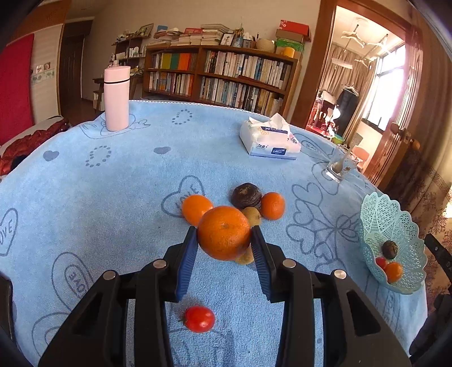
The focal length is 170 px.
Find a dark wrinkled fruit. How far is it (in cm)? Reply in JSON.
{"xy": [247, 194], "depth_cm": 24.0}
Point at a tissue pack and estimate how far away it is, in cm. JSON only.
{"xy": [272, 139], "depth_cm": 35.0}
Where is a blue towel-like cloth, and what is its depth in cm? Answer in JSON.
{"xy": [93, 201], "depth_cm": 19.2}
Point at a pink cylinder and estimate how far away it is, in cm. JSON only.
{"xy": [116, 78], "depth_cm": 27.0}
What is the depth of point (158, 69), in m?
1.491
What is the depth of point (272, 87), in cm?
107.7
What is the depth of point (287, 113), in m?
1.236
